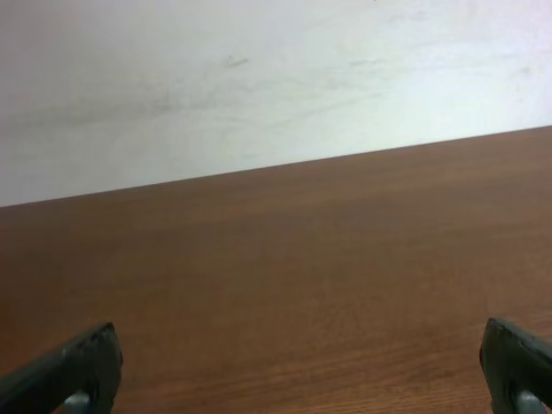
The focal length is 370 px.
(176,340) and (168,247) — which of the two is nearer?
(176,340)

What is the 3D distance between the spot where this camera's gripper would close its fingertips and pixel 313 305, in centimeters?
25.1

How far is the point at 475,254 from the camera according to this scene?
35.9 centimetres

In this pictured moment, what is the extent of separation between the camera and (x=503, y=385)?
0.268 feet

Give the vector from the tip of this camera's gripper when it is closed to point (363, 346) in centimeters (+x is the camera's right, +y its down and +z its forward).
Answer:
(6.3, 7.6, 19.4)

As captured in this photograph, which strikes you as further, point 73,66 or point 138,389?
point 73,66

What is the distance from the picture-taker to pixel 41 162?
624mm

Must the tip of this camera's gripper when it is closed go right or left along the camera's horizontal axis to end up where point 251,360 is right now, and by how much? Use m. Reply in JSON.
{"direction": "left", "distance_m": 0.026}

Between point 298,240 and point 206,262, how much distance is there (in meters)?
0.106

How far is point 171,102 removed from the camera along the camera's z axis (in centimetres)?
58.0

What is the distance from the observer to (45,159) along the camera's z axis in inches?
24.49

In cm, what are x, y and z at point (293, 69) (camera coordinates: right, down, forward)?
(2.7, -20.6, 55.9)

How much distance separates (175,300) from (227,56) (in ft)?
1.172

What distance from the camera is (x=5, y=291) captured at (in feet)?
1.444

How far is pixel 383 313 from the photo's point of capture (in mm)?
315

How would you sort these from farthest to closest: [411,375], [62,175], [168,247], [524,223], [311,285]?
[62,175] → [168,247] → [524,223] → [311,285] → [411,375]

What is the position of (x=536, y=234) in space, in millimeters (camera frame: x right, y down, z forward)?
(274, 28, 371)

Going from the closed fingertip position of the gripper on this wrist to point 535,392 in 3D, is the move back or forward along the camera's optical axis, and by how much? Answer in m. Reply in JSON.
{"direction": "back", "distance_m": 0.024}

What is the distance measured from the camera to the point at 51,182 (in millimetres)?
640

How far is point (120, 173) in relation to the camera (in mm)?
634

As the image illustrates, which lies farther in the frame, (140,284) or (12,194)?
(12,194)

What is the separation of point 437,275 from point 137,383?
27.5 centimetres

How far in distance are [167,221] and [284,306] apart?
24.6cm

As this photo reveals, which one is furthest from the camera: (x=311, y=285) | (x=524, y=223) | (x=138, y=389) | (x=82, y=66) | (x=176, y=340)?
(x=82, y=66)

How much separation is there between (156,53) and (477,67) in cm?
48.4

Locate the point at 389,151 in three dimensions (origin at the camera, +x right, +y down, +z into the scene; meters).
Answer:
(0.189, -0.093, 0.610)

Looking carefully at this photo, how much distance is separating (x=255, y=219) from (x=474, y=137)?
40.3 cm
